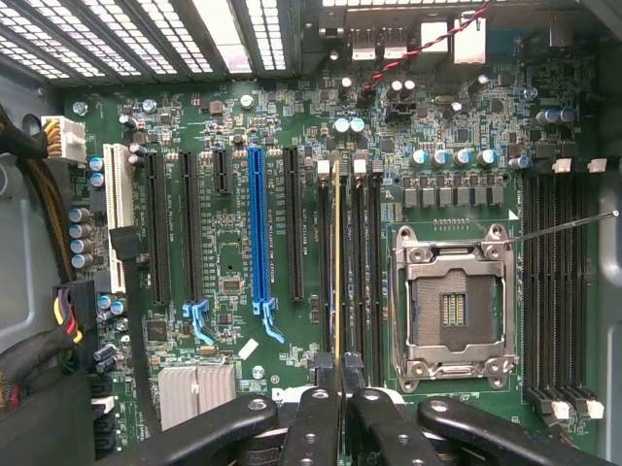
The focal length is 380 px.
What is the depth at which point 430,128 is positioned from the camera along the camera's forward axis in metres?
0.232

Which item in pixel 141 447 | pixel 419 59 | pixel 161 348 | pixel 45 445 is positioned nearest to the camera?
pixel 141 447

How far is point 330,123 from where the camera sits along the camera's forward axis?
23.2 cm

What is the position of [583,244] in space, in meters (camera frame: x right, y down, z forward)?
(0.168, 0.004, 0.233)

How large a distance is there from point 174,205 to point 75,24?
103 mm

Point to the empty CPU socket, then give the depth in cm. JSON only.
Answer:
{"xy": [455, 302], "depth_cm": 23.5}

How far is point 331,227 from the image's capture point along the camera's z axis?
0.758 ft

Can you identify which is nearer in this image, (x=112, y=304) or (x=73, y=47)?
(x=73, y=47)

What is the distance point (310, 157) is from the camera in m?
0.232

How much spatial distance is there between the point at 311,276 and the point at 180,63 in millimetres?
141

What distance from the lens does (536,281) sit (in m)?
0.234

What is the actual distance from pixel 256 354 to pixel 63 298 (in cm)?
11.3

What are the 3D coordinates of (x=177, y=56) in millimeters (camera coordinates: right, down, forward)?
(-68, -94, 196)

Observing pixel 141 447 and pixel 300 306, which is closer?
pixel 141 447

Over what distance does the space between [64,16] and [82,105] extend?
0.084m

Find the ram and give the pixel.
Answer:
(337, 253)

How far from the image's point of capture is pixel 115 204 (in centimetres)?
22.0

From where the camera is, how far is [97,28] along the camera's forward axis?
164mm

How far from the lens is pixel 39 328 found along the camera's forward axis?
8.35 inches
